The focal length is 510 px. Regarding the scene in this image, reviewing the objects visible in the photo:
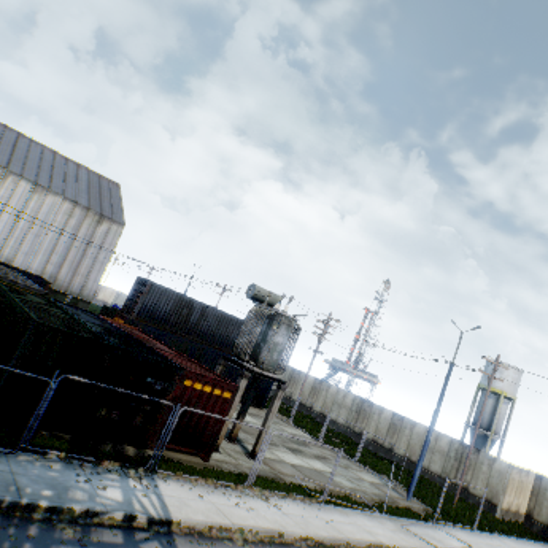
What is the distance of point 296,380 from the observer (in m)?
53.9

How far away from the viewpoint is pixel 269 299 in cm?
2639

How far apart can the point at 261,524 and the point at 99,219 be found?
50.8m

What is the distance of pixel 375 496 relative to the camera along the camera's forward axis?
2576 centimetres

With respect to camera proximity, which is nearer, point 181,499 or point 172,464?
point 181,499

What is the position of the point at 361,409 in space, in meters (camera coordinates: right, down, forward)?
(8.08, 11.95, 45.38)

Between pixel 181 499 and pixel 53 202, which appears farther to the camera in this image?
pixel 53 202

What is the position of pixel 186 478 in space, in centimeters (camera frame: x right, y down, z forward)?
(-261, 649, 1719)

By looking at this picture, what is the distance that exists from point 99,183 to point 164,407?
180 ft

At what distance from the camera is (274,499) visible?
18.9 metres

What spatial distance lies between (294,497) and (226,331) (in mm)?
23397

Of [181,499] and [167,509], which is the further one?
[181,499]

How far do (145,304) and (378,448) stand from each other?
72.2ft

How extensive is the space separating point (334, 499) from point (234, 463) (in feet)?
14.8

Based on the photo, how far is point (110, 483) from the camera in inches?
583

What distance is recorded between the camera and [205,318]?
41.2m

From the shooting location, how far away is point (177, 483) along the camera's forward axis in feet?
55.0

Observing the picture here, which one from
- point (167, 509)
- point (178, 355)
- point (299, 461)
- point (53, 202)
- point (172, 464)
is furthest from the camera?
point (53, 202)

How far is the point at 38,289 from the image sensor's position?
31211 millimetres

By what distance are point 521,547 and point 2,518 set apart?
86.2ft

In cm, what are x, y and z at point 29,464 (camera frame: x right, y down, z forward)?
(-601, 476, 1413)

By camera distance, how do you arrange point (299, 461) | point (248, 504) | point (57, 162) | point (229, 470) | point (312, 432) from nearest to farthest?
point (248, 504), point (229, 470), point (299, 461), point (312, 432), point (57, 162)

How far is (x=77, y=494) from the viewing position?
13.3m
